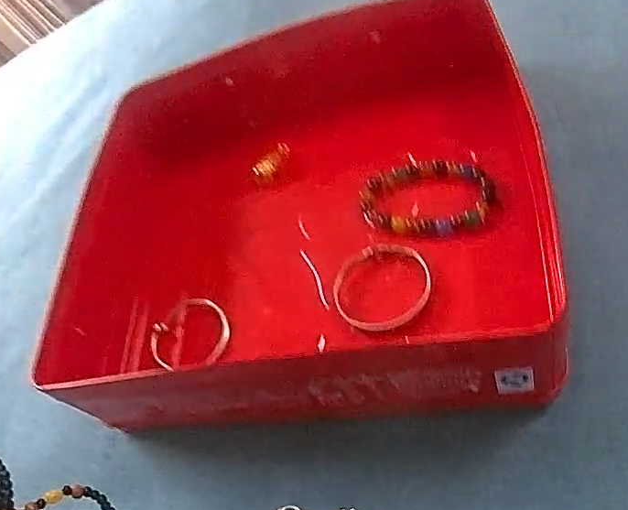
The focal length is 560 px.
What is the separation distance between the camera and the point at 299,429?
25.7cm

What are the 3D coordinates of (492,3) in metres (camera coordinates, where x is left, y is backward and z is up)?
(-0.131, -0.383, 0.198)

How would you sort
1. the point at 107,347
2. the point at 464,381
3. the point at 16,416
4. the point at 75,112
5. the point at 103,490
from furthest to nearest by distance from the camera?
the point at 75,112, the point at 16,416, the point at 107,347, the point at 103,490, the point at 464,381

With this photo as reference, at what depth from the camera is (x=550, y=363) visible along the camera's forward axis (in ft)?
0.626

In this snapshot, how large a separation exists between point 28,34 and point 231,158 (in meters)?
1.924

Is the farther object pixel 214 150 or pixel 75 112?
pixel 75 112

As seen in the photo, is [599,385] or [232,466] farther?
[232,466]

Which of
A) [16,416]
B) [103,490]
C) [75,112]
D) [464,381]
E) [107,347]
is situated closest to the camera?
[464,381]

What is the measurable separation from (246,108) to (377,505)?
0.272 meters

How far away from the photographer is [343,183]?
13.12 inches

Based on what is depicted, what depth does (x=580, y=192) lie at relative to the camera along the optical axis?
0.270 metres

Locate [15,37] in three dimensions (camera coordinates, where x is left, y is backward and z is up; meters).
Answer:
(1.055, -1.776, 0.884)

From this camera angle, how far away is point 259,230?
33.8 cm

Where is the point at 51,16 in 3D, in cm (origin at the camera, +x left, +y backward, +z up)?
(99.1, -193.8, 102.2)

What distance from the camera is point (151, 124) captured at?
0.386m

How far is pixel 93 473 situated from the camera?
0.948 feet

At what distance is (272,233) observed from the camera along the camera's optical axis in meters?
0.332

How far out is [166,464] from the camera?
10.79 inches

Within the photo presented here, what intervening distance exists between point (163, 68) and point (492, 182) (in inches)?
13.92

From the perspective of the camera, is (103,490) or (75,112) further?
(75,112)

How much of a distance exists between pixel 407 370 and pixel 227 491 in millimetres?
117

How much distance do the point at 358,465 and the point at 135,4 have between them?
66.4 centimetres

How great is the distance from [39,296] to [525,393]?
1.159 feet
